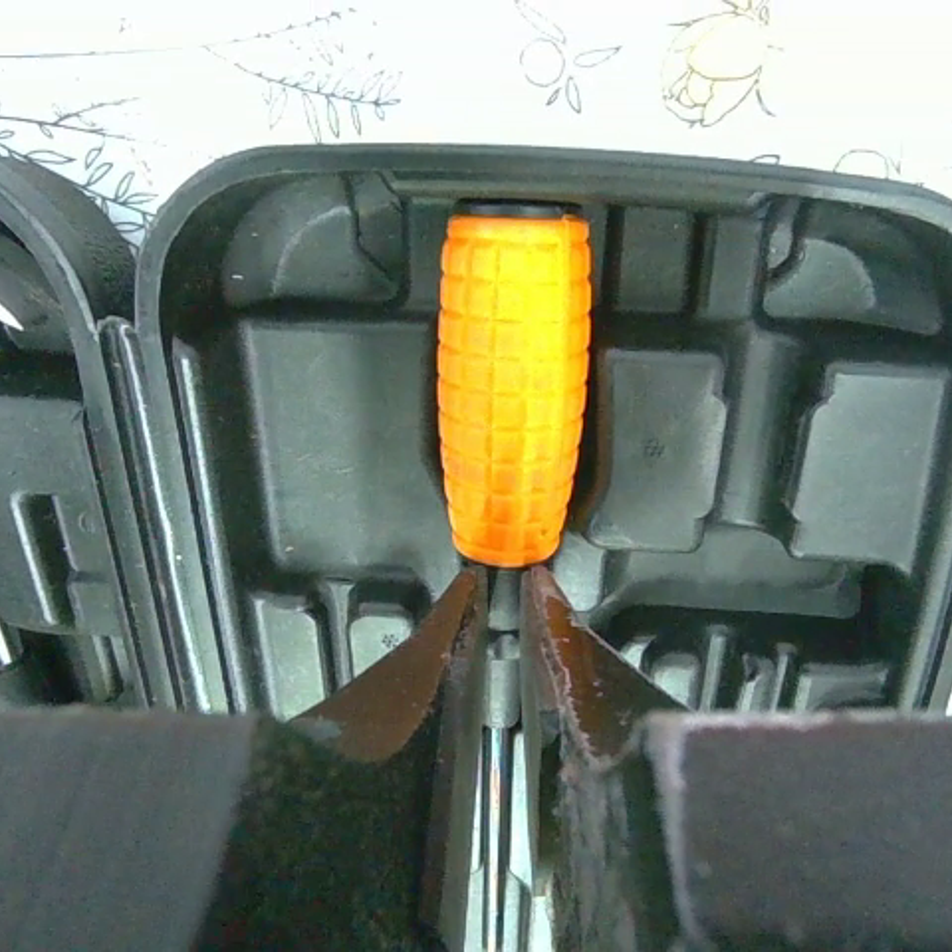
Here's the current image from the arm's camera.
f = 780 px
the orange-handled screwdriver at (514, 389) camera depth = 12.7 cm
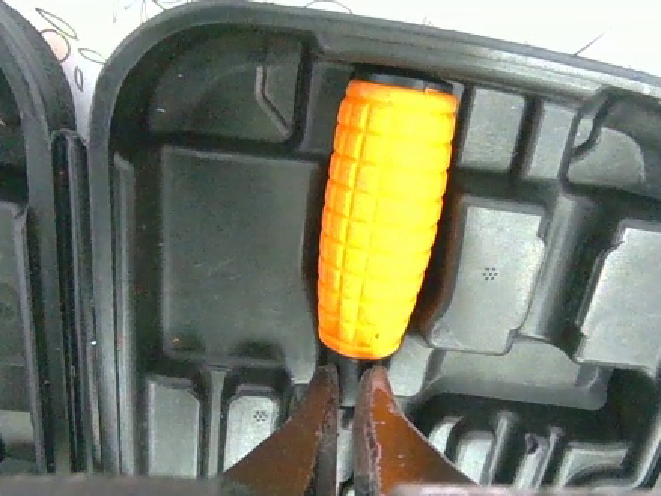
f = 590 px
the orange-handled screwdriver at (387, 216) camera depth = 10.7 cm
